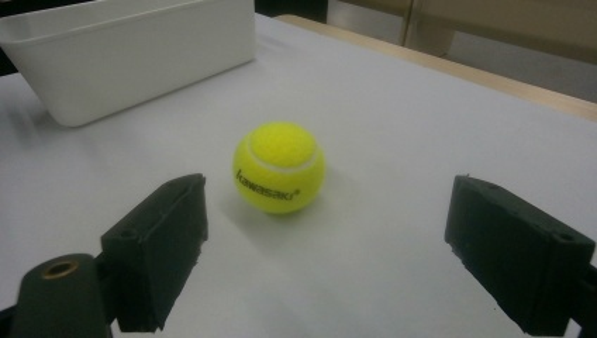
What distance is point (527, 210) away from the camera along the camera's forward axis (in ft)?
0.23

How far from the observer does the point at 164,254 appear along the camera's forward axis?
0.227 feet

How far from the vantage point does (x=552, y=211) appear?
24.0cm

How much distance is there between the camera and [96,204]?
0.822 ft

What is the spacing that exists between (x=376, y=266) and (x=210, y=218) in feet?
0.42

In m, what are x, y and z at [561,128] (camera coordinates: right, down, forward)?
(0.277, -0.042, 0.320)

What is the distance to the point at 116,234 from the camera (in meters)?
0.06

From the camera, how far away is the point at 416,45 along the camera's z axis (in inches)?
70.56

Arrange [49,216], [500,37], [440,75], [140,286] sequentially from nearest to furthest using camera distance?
[140,286]
[49,216]
[440,75]
[500,37]

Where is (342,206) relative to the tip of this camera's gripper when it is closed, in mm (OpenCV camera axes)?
(27, 24, 134)

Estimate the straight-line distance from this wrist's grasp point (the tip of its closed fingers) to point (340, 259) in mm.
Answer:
116

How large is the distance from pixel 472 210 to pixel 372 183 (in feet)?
0.60

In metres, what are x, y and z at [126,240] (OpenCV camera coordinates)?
(-0.034, 0.014, 0.061)

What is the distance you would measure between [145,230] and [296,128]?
0.509 ft

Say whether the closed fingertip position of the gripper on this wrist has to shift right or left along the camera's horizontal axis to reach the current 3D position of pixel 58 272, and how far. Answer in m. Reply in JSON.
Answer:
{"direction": "left", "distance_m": 0.055}

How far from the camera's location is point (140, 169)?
11.06 inches

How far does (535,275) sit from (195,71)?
0.40 m

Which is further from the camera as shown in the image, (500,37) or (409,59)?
(500,37)

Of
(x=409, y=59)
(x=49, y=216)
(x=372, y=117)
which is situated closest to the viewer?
(x=49, y=216)

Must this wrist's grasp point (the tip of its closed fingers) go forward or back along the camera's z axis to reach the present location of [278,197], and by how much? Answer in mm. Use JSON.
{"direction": "forward", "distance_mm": 89}

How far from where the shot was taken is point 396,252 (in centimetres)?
21.6

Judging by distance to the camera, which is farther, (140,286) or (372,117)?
(372,117)

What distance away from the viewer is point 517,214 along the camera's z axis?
0.230 ft

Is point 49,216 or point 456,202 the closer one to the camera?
point 456,202

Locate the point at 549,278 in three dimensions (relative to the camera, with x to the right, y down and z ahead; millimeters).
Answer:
(52, 23, 63)

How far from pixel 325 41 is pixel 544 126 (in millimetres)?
329

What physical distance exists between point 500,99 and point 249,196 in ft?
1.10
